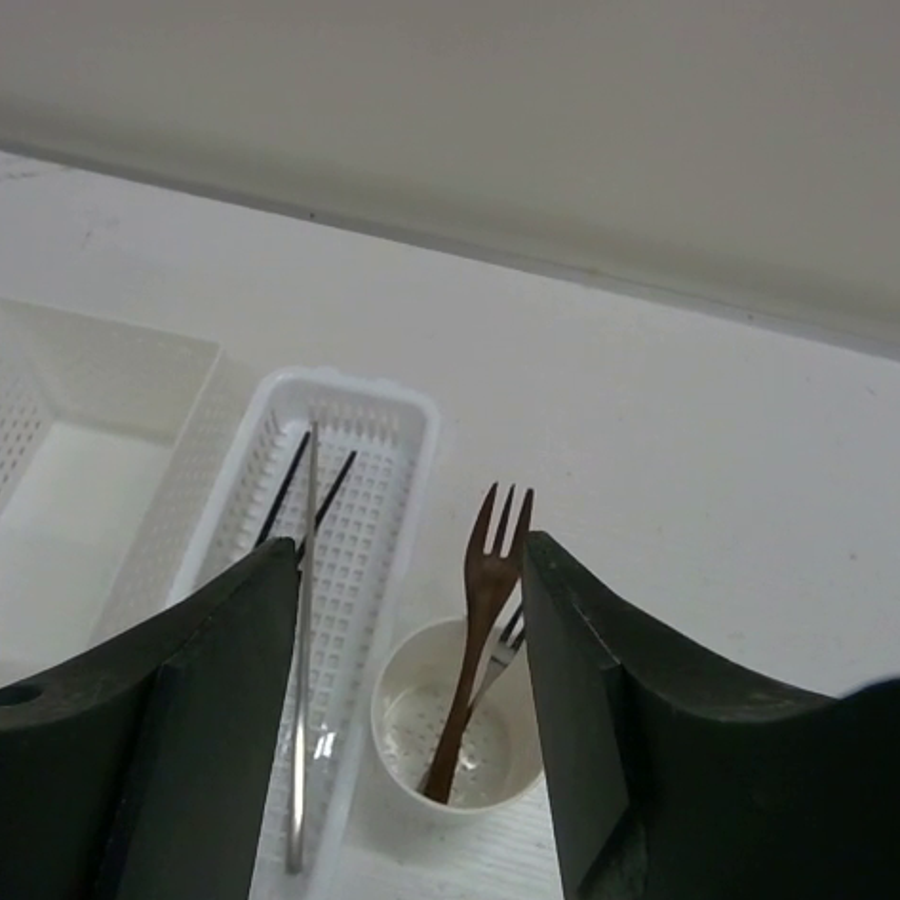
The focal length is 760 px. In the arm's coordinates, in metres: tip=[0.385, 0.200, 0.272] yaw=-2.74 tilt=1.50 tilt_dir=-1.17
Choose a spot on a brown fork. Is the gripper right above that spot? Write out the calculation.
Brown fork: pixel (493, 573)
Going straight down, the gripper lands at: (385, 763)
Offset right in the image: about 0.041 m
Offset up in the image: about 0.068 m
Image right, in the arm's axes = (cos(yaw), sin(yaw)) = (cos(-2.74), sin(-2.74)) = (-0.920, -0.391)
Image up, in the arm's axes = (-sin(yaw), cos(yaw)) = (0.391, -0.920)
Move = offset right * image right + offset up * image up = 0.041 * (-0.920, -0.391) + 0.068 * (0.391, -0.920) = (-0.011, -0.079) m
Goal = tip + move = (0.385, 0.200) + (-0.011, -0.079) = (0.374, 0.121) m
Length of the move = sqrt((-0.011)^2 + (-0.079)^2) = 0.080 m
Lined up (within 0.02 m)? 0.080 >= 0.02, so no
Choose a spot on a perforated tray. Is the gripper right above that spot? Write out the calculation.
Perforated tray: pixel (383, 421)
Going straight down, the gripper lands at: (385, 763)
Offset right in the image: about -0.007 m
Offset up in the image: about 0.202 m
Image right, in the arm's axes = (cos(yaw), sin(yaw)) = (cos(-2.74), sin(-2.74)) = (-0.920, -0.391)
Image up, in the arm's axes = (-sin(yaw), cos(yaw)) = (0.391, -0.920)
Move = offset right * image right + offset up * image up = -0.007 * (-0.920, -0.391) + 0.202 * (0.391, -0.920) = (0.085, -0.183) m
Goal = tip + move = (0.385, 0.200) + (0.085, -0.183) = (0.470, 0.017) m
Length of the move = sqrt(0.085^2 + (-0.183)^2) = 0.202 m
Lined up (within 0.02 m)? 0.202 >= 0.02, so no
